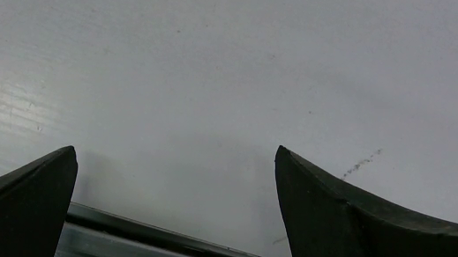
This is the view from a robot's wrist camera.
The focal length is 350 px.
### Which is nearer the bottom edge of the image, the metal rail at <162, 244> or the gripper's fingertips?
The metal rail at <162, 244> is closer to the bottom edge than the gripper's fingertips.

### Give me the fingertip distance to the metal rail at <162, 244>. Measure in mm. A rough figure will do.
Distance is 53 millimetres.

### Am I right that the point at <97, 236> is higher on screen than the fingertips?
No.

